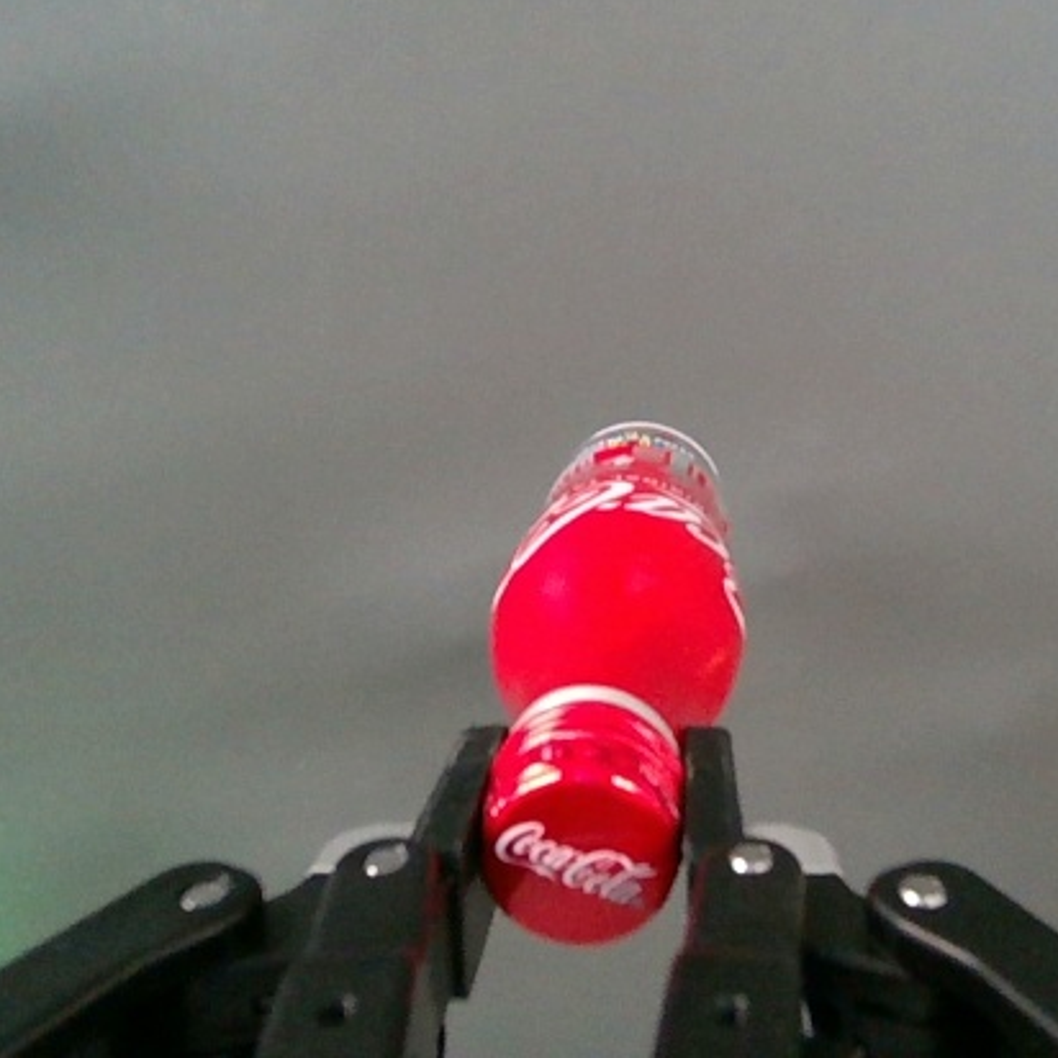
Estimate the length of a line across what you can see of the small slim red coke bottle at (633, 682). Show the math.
Actual size ≈ 4.2 cm
Opposite edges: (496, 677), (730, 686)
Size in the image = √((730 − 496)² + (686 − 677)²) = 234 px
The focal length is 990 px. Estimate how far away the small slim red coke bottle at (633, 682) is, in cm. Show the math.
Distance = focal length × actual size ÷ size in the image = 990 × 4.2 ÷ 234 = 17.8 cm
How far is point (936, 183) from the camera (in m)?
0.472
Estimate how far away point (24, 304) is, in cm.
45.2
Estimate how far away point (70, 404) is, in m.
0.461
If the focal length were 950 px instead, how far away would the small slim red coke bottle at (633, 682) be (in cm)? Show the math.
Distance = focal length × actual size ÷ size in the image = 950 × 4.2 ÷ 234 = 17.1 cm
